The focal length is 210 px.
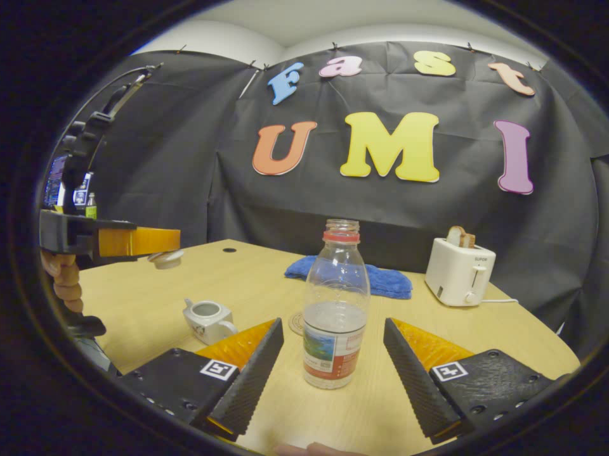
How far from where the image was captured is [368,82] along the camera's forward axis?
677 millimetres

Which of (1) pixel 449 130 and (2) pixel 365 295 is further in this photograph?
(1) pixel 449 130

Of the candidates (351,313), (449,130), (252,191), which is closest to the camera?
(351,313)

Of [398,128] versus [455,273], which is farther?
[398,128]

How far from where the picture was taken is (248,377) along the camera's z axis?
0.220 feet

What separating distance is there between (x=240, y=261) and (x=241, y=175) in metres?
0.620

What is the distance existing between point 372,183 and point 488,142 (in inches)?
18.53

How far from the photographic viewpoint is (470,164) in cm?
46.2

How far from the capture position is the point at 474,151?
1.461ft

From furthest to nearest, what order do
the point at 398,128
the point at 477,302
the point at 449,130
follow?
1. the point at 398,128
2. the point at 449,130
3. the point at 477,302

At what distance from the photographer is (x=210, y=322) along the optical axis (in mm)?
216

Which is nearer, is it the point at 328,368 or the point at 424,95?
the point at 328,368

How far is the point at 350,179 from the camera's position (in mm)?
722

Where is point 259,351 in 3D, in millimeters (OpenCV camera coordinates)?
(-28, 75, 91)

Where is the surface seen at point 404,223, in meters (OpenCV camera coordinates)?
(0.324, -0.017, 0.612)

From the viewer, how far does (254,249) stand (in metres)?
0.869

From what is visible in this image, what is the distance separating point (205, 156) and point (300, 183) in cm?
73.5

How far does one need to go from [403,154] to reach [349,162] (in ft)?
0.684

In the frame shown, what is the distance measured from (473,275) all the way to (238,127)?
1469 millimetres

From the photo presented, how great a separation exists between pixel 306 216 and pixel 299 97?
0.765m

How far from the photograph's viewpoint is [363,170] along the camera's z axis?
27.19 inches

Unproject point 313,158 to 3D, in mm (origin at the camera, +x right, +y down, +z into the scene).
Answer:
(28, -335, 821)

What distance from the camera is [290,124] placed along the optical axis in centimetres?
91.6
